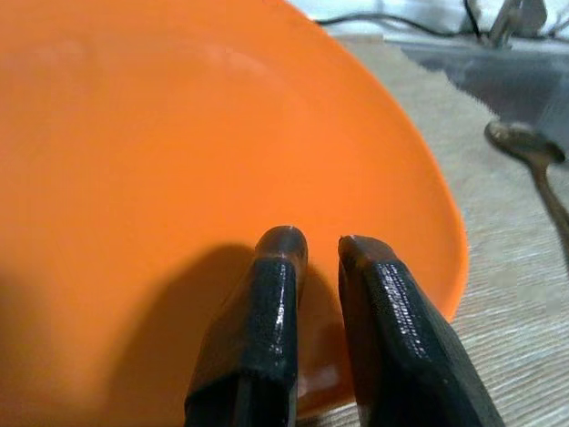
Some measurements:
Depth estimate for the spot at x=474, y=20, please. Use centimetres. 52.9 centimetres.
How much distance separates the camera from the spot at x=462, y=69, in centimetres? 46.3 centimetres.
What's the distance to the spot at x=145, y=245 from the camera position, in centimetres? 10.6 centimetres.
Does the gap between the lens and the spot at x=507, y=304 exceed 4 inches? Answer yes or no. Yes.
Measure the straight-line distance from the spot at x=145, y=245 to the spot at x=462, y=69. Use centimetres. 48.5 centimetres.
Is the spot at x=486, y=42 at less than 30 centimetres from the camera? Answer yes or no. No.
